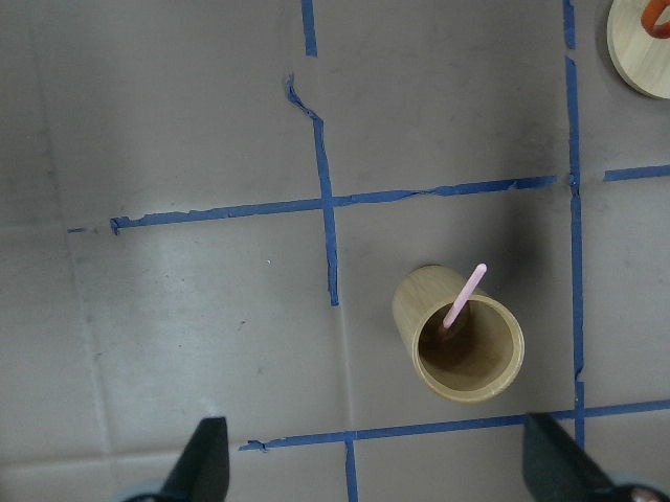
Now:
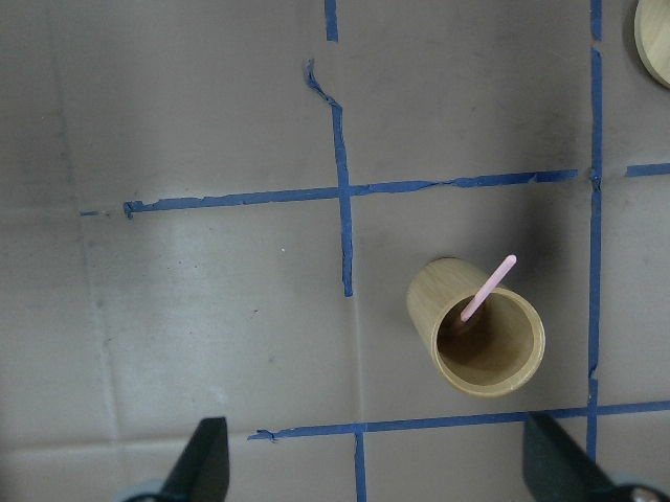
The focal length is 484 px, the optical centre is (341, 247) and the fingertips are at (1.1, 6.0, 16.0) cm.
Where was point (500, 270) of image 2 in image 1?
[473, 277]
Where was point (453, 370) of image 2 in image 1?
[436, 377]
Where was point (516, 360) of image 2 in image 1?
[498, 365]
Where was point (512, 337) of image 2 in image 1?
[493, 342]
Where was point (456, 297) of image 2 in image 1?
[436, 305]
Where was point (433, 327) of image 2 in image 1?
[414, 335]
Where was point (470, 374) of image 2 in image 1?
[453, 381]
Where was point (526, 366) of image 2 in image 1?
[506, 371]
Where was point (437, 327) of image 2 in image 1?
[417, 335]
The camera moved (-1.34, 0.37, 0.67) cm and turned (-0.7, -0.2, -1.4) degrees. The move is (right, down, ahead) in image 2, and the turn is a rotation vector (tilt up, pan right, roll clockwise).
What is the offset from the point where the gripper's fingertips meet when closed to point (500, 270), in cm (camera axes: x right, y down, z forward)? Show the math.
In image 1: (473, 277)
Lens distortion: small
With the camera's turn undone = (473, 277) rotated by (0.7, 0.2, 1.4) degrees = (474, 274)
Parallax in x = 474 − 500 = -26 px
Pixels from centre = 474 − 341 = 133 px
Depth = (focal length × move right − pixels from centre × move ahead) ÷ parallax = (484 × (-1.34) − 133 × 0.67) ÷ (-26) = (-648.56 − 89.11) ÷ (-26) = -737.67 ÷ (-26) = 28.4 cm
Right of the camera = (x − centre x) × depth ÷ focal length = (500 − 341) × 28.4 ÷ 484 = 9.3 cm
Down from the camera = (y − centre y) × depth ÷ focal length = (270 − 247) × 28.4 ÷ 484 = 1.3 cm
From the fingertips = (right, down, depth) − fingertips = (9.3, 1.3, 28.4) − (1.1, 6.0, 16.0) = (8.2, -4.7, 12.4) cm
Between the fingers? no
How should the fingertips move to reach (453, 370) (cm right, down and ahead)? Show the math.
In image 1: (436, 377)
Lens distortion: small
With the camera's turn undone = (436, 377) rotated by (0.7, 0.2, 1.4) degrees = (434, 373)
Parallax in x = 434 − 453 = -19 px
Pixels from centre = 434 − 341 = 93 px
Depth = (focal length × move right − pixels from centre × move ahead) ÷ parallax = (484 × (-1.34) − 93 × 0.67) ÷ (-19) = (-648.56 − 62.31) ÷ (-19) = -710.87 ÷ (-19) = 37.4 cm
Right of the camera = (x − centre x) × depth ÷ focal length = (453 − 341) × 37.4 ÷ 484 = 8.7 cm
Down from the camera = (y − centre y) × depth ÷ focal length = (370 − 247) × 37.4 ÷ 484 = 9.5 cm
From the fingertips = (right, down, depth) − fingertips = (8.7, 9.5, 37.4) − (1.1, 6.0, 16.0) = (7.6, 3.5, 21.4) cm
Between the fingers? no
